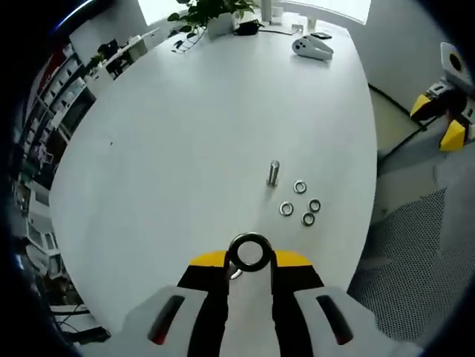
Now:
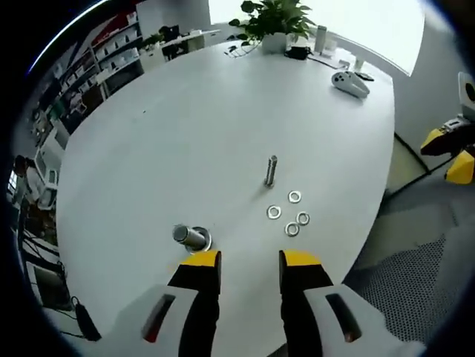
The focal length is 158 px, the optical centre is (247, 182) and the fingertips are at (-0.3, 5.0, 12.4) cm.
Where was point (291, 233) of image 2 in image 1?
[308, 223]
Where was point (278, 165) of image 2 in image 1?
[280, 168]
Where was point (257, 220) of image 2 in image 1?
[273, 220]
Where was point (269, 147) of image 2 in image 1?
[257, 142]
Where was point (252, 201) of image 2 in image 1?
[263, 204]
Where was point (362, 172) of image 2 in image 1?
[352, 140]
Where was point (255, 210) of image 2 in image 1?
[269, 212]
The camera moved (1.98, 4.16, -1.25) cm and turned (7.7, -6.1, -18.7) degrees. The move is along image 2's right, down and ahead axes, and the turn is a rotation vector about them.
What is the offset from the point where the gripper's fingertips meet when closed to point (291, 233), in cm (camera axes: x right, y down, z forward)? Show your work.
Same point in image 1: (308, 223)
Lens distortion: small
Corrected for the turn = (308, 223) rotated by (-7.7, 6.1, 18.7) degrees = (310, 271)
Parallax in y = 271 − 233 = 38 px
Pixels from centre = 271 − 182 = 89 px
Depth = (focal length × move down − pixels from centre × move ahead) ÷ parallax = (158 × 4.16 − 89 × (-1.25)) ÷ 38 = (657.28 − (-111.25)) ÷ 38 = 768.53 ÷ 38 = 20.2 cm
Right of the camera ≈ 6.1 cm
Down from the camera ≈ 7.1 cm
Offset = (right, down, depth) − fingertips = (6.1, 7.1, 20.2) − (-0.3, 5.0, 12.4) = (6.4, 2.1, 7.8) cm
Between the fingers? no
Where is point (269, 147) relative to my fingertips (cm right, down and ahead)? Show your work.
Same point in image 1: (257, 142)
Lens distortion: small
Corrected for the turn = (257, 142) rotated by (-7.7, 6.1, 18.7) degrees = (282, 171)
Parallax in y = 171 − 147 = 24 px
Pixels from centre = 171 − 182 = -11 px
Depth = (focal length × move down − pixels from centre × move ahead) ÷ parallax = (158 × 4.16 − (-11) × (-1.25)) ÷ 24 = (657.28 − 13.75) ÷ 24 = 643.53 ÷ 24 = 26.8 cm
Right of the camera ≈ 3.9 cm
Down from the camera ≈ -6.0 cm
Offset = (right, down, depth) − fingertips = (3.9, -6.0, 26.8) − (-0.3, 5.0, 12.4) = (4.2, -11.0, 14.4) cm
Between the fingers? no
